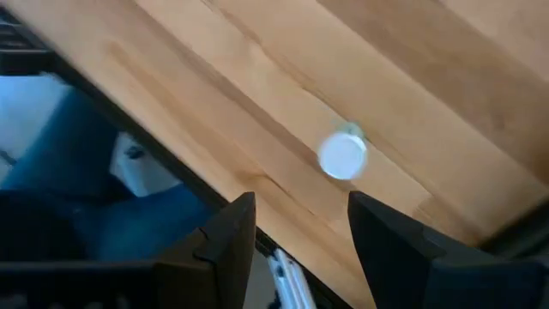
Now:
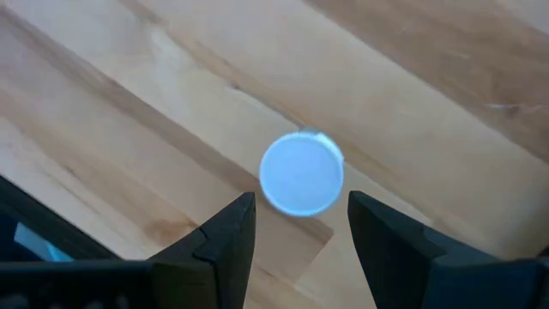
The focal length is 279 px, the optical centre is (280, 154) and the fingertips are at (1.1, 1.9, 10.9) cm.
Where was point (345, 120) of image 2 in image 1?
[376, 118]
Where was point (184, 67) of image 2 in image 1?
[271, 72]
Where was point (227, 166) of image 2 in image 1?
[293, 141]
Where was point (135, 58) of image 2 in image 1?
[239, 63]
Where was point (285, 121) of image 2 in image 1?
[336, 115]
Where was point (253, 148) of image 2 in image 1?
[314, 131]
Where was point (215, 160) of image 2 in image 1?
[286, 136]
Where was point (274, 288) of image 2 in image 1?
[314, 224]
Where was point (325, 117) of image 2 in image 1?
[363, 115]
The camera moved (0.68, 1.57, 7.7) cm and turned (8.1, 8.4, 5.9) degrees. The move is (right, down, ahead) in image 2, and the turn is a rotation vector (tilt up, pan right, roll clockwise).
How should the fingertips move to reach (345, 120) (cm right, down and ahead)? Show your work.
Match in image 1: (376, 118)
Lens distortion: small
Without the rotation = (376, 118) rotated by (-8.1, -8.4, -5.9) degrees = (329, 151)
Disparity in y = 151 - 120 = 31 px
Pixels from centre = 151 - 154 = -3 px
Depth = (focal length * move down - pixels from centre * move ahead) / disparity = (279 * 1.57 - (-3) * 7.7) / 31 = (438.03 - (-23.1)) / 31 = 461.13 / 31 = 14.9 cm
Right of the camera = (x - centre x) * depth / focal length = (345 - 280) * 14.9 / 279 = 3.5 cm
Down from the camera = (y - centre y) * depth / focal length = (120 - 154) * 14.9 / 279 = -1.8 cm
From the fingertips = (right, down, depth) - fingertips = (3.5, -1.8, 14.9) - (1.1, 1.9, 10.9) = (2.4, -3.7, 4.0) cm
Between the fingers? no
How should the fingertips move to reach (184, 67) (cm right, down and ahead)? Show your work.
Match in image 1: (271, 72)
Lens distortion: small
Without the rotation = (271, 72) rotated by (-8.1, -8.4, -5.9) degrees = (224, 116)
Disparity in y = 116 - 67 = 49 px
Pixels from centre = 116 - 154 = -38 px
Depth = (focal length * move down - pixels from centre * move ahead) / disparity = (279 * 1.57 - (-38) * 7.7) / 49 = (438.03 - (-292.6)) / 49 = 730.63 / 49 = 14.9 cm
Right of the camera = (x - centre x) * depth / focal length = (184 - 280) * 14.9 / 279 = -5.1 cm
Down from the camera = (y - centre y) * depth / focal length = (67 - 154) * 14.9 / 279 = -4.6 cm
From the fingertips = (right, down, depth) - fingertips = (-5.1, -4.6, 14.9) - (1.1, 1.9, 10.9) = (-6.2, -6.5, 4.0) cm
Between the fingers? no
